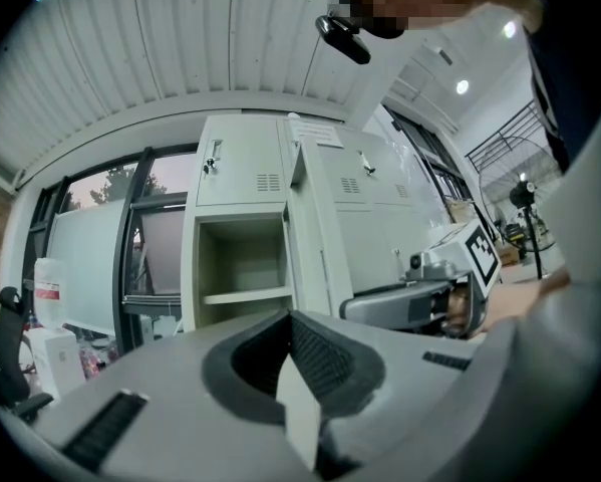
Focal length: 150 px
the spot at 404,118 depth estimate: 303.8 centimeters
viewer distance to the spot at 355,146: 59.8 centimeters
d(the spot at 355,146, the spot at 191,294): 81.1 centimeters
